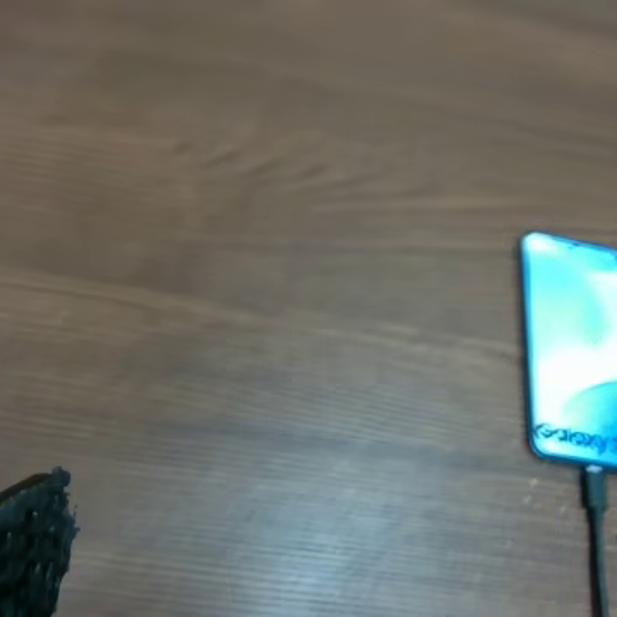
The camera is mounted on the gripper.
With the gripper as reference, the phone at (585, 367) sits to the right.
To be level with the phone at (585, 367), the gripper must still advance 21.7 cm.
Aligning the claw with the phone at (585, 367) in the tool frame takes 15.1 cm to the right and 10.8 cm down.
